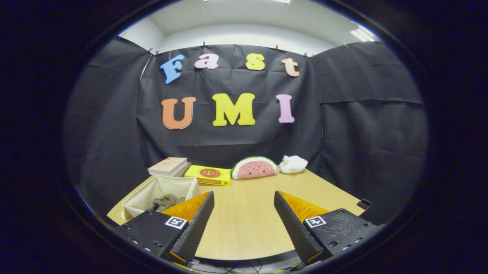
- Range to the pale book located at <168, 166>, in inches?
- ~24.4 in.
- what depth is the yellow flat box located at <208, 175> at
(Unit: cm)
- ~67.3 cm.
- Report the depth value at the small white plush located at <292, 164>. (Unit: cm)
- ~76.1 cm.
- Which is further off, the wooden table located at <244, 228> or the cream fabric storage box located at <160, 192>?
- The cream fabric storage box.
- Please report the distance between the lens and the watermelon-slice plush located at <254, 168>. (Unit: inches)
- ~28.9 in.
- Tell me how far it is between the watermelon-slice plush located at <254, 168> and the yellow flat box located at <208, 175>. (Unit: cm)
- ~28.1 cm.
